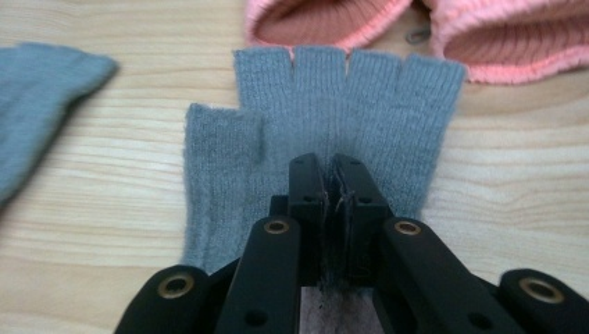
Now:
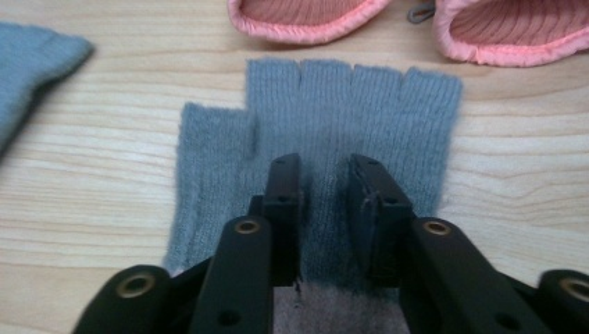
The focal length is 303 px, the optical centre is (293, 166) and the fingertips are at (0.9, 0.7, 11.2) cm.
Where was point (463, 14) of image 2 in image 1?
[455, 39]
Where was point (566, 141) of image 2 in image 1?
[549, 152]
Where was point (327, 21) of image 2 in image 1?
[332, 42]
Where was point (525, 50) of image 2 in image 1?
[513, 70]
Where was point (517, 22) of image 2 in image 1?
[504, 46]
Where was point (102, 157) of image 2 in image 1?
[128, 167]
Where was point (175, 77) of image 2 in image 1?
[194, 93]
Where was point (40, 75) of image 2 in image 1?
[71, 92]
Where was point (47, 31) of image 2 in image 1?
[76, 50]
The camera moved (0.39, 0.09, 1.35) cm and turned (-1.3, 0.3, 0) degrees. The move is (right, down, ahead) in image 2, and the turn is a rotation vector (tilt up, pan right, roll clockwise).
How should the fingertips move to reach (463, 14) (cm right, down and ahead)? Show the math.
Same point in image 1: (455, 39)
Lens distortion: small
Without the rotation = (455, 39) rotated by (1.3, -0.3, 0) degrees = (455, 31)
Disparity in y = 31 - 14 = 17 px
Pixels from centre = 31 - 166 = -135 px
Depth = (focal length * move down - pixels from centre * move ahead) / disparity = (303 * 0.09 - (-135) * 1.35) / 17 = (27.27 - (-182.25)) / 17 = 209.52 / 17 = 12.3 cm
Right of the camera = (x - centre x) * depth / focal length = (463 - 293) * 12.3 / 303 = 6.9 cm
Down from the camera = (y - centre y) * depth / focal length = (14 - 166) * 12.3 / 303 = -6.2 cm
Offset = (right, down, depth) - fingertips = (6.9, -6.2, 12.3) - (0.9, 0.7, 11.2) = (6.0, -6.9, 1.1) cm
Between the fingers? no
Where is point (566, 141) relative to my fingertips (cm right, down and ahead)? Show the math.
Same point in image 1: (549, 152)
Lens distortion: small
Without the rotation = (549, 152) rotated by (1.3, -0.3, 0) degrees = (547, 145)
Disparity in x = 547 - 566 = -19 px
Pixels from centre = 547 - 293 = 254 px
Depth = (focal length * move right - pixels from centre * move ahead) / disparity = (303 * 0.39 - 254 * 1.35) / (-19) = (118.17 - 342.9) / (-19) = -224.73 / (-19) = 11.8 cm
Right of the camera = (x - centre x) * depth / focal length = (566 - 293) * 11.8 / 303 = 10.6 cm
Down from the camera = (y - centre y) * depth / focal length = (141 - 166) * 11.8 / 303 = -1.0 cm
Offset = (right, down, depth) - fingertips = (10.6, -1.0, 11.8) - (0.9, 0.7, 11.2) = (9.7, -1.7, 0.6) cm
Between the fingers? no
